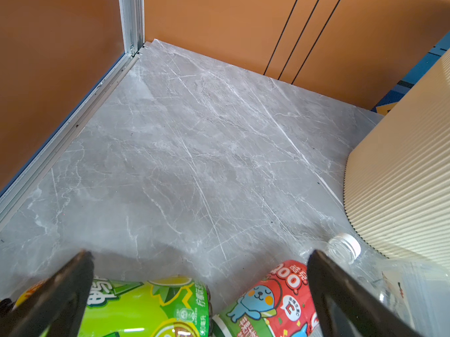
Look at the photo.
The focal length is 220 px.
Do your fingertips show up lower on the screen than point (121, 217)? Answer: yes
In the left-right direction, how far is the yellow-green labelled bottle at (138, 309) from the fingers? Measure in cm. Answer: left by 5.3 centimetres
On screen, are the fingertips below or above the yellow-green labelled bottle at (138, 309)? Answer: above
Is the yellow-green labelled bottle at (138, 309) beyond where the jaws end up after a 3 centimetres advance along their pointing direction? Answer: yes
